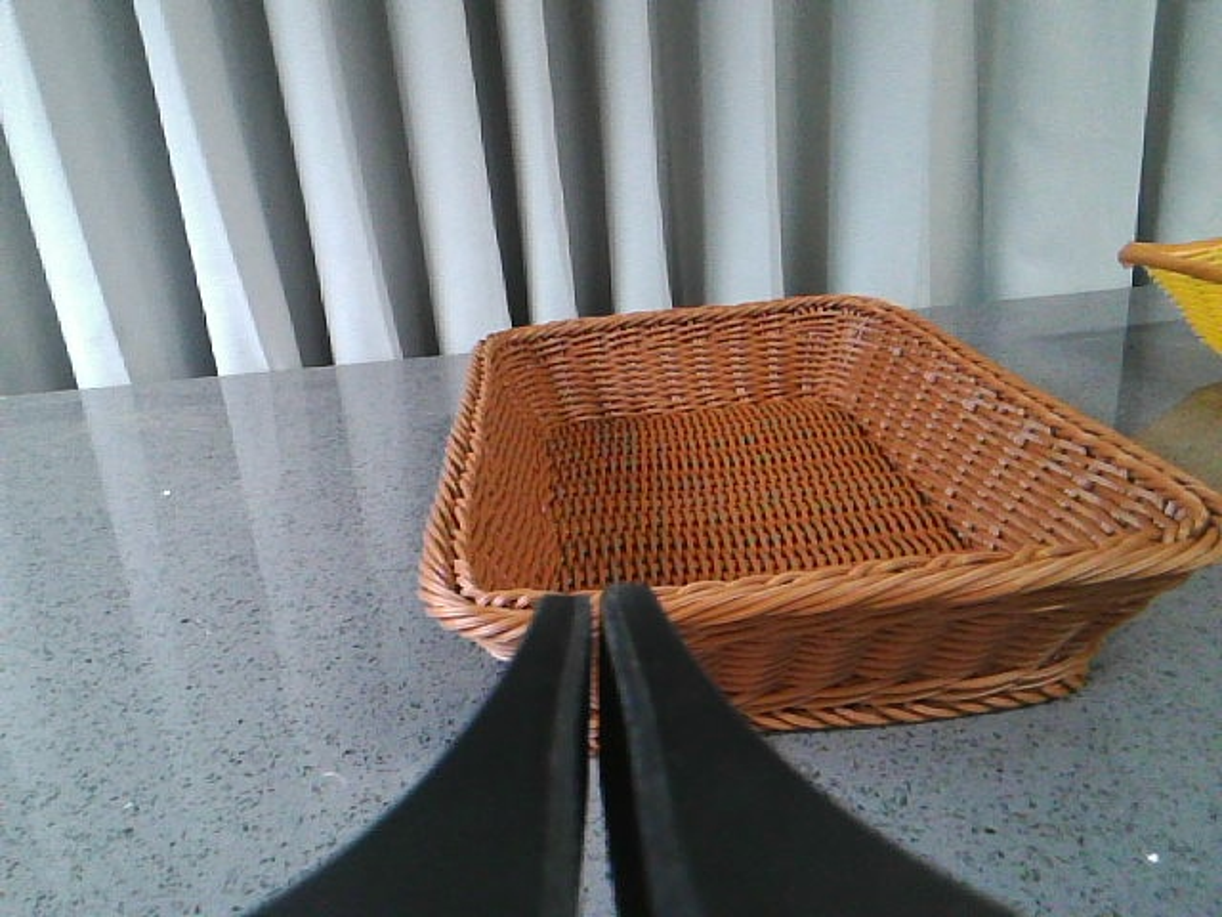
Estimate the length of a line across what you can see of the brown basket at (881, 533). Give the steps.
Actual size ≈ 26.5 cm
Edge pixels: (456, 417), (1148, 601)
Apparent size = √((1148 − 456)² + (601 − 417)²) = 716 px
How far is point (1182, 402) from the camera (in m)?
0.551
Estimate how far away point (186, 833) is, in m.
0.277
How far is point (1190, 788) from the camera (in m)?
0.261
